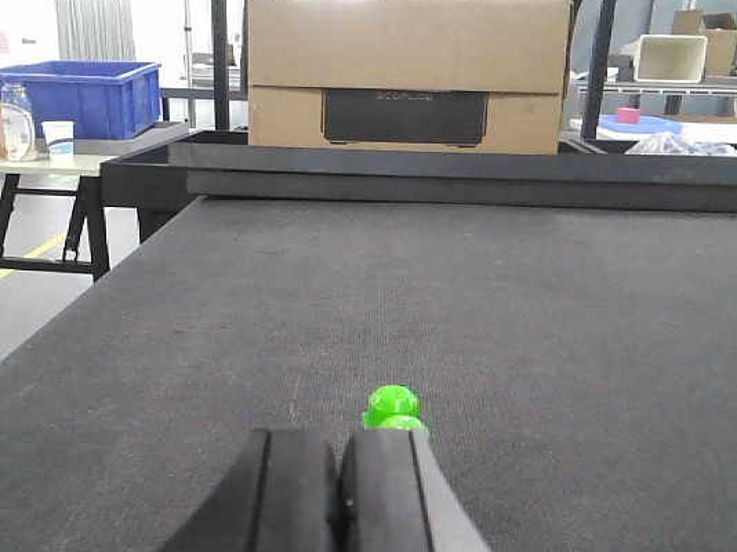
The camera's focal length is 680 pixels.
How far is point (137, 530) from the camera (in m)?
0.340
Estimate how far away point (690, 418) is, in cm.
45.2
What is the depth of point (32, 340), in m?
0.562
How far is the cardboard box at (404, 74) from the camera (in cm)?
98.8
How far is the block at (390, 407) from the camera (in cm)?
35.9
